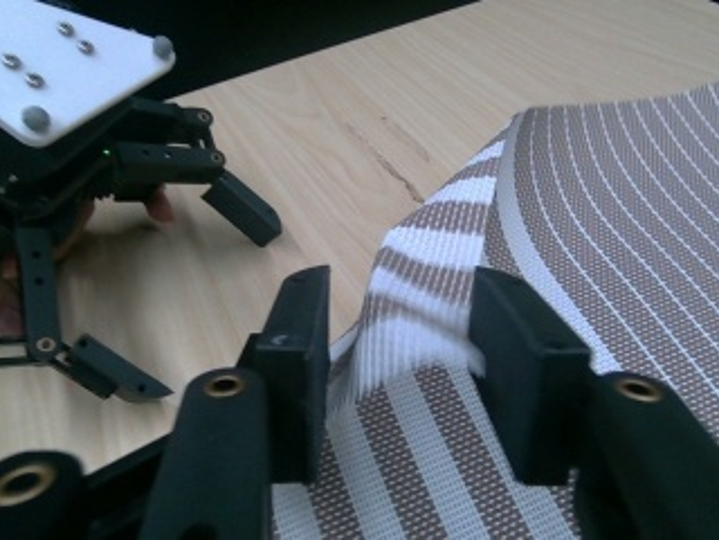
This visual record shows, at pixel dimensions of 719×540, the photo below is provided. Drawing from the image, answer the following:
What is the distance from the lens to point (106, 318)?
24.0 cm

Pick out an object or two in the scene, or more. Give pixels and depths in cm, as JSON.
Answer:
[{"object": "brown-and-white striped woven placemat", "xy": [598, 226], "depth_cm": 24.8}]

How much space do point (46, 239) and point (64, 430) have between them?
0.264ft

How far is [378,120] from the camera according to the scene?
0.327 m

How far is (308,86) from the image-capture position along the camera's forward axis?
0.364m

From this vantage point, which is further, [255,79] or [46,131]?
[255,79]

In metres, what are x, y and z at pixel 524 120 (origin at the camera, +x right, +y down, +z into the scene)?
(0.105, -0.095, 0.311)

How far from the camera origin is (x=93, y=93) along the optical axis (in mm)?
160

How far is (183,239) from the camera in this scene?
271mm

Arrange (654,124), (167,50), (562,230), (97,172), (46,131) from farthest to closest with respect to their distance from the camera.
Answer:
(654,124) > (562,230) > (97,172) > (167,50) > (46,131)

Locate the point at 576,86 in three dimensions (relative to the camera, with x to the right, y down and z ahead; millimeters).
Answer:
(148, -125, 335)

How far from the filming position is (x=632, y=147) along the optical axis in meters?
0.287

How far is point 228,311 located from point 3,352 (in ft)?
0.297

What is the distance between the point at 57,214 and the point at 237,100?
198 millimetres

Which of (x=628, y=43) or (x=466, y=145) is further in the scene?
(x=628, y=43)

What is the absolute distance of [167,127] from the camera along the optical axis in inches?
9.19

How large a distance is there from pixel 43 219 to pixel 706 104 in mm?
374

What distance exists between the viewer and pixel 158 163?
0.220m
